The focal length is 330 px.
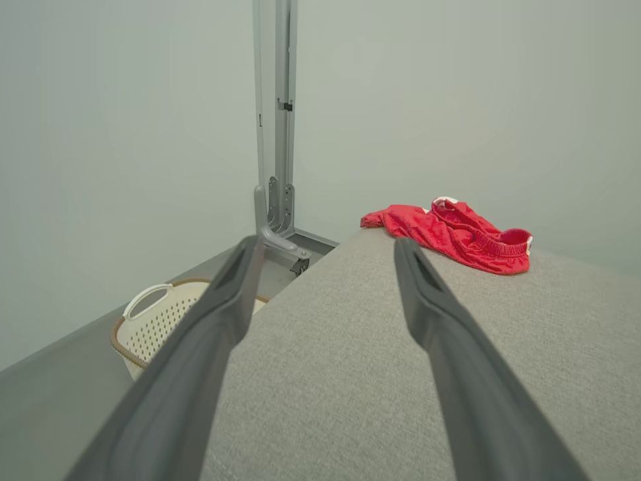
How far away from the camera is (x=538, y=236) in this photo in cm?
75.6

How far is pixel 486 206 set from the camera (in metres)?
0.79

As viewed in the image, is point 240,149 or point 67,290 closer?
point 67,290

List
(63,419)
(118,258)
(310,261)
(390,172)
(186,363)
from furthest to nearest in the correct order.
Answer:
(310,261), (390,172), (118,258), (63,419), (186,363)

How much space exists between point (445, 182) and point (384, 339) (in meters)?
0.62

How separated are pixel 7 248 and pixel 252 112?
24.69 inches

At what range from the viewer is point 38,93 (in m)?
0.49

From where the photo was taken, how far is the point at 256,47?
836 mm

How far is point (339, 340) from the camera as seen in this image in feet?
1.04

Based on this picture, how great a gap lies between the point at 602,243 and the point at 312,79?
817 millimetres

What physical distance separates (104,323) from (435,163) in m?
0.88

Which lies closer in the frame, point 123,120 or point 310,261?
point 123,120

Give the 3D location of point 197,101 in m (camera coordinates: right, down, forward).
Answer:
(-0.287, -0.325, 0.741)

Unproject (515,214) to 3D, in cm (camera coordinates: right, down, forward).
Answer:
(46.2, -6.3, 76.5)

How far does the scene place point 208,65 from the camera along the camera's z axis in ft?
2.41

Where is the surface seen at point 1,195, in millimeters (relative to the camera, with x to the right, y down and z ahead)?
(-516, -72, 499)

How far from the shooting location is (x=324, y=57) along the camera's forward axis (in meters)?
0.87

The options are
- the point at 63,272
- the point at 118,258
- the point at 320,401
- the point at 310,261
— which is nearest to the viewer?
the point at 320,401

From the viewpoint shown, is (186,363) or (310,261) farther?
(310,261)

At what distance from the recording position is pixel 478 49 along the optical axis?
67.9cm

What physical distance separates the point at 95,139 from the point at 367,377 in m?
0.63

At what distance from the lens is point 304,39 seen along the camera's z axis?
879mm

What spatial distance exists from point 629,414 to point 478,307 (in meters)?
0.14
